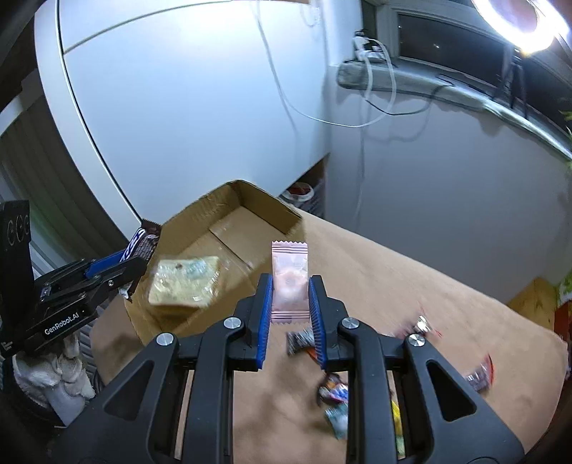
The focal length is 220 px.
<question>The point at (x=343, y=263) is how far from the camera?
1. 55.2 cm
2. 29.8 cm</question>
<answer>2</answer>
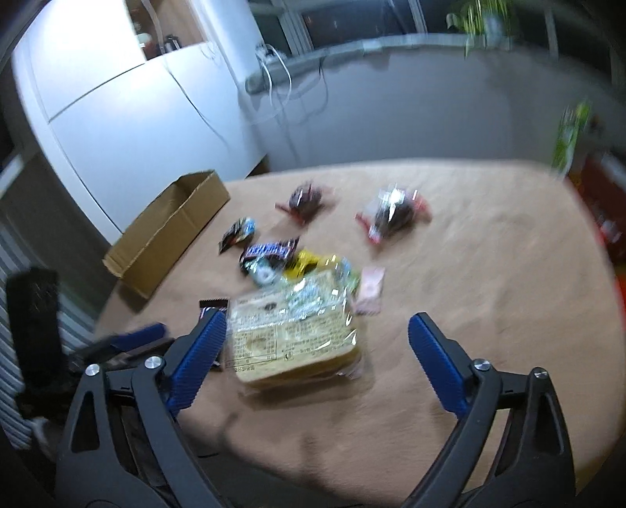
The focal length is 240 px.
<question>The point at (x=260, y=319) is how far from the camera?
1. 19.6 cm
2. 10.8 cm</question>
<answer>1</answer>
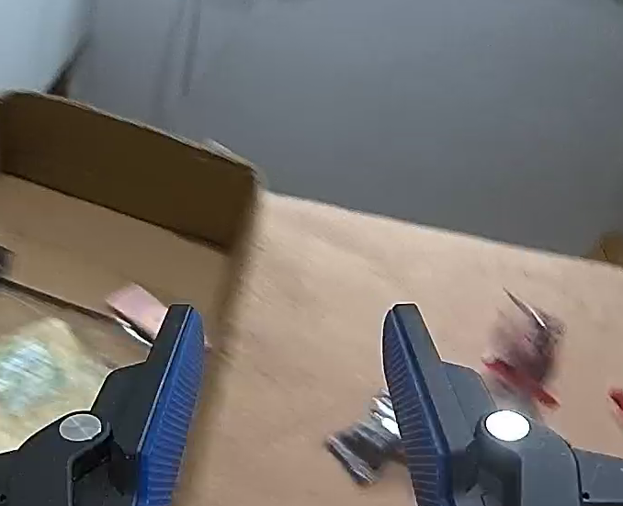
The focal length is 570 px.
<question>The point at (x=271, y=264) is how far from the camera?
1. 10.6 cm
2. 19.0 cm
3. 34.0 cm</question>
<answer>3</answer>
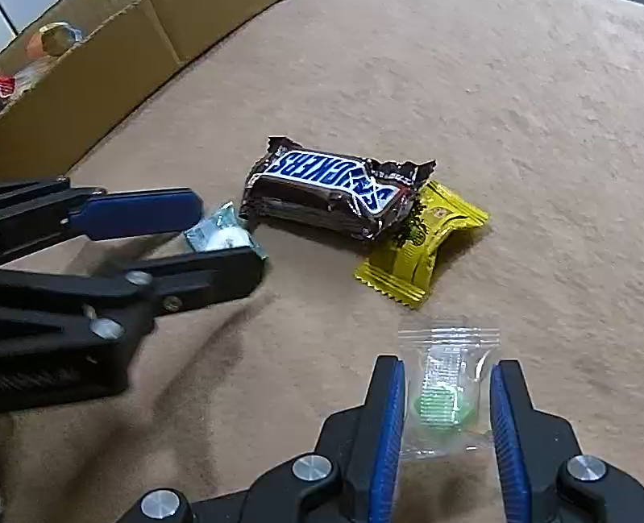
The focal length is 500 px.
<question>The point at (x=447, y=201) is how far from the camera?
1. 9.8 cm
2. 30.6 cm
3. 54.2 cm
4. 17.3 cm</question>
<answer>4</answer>
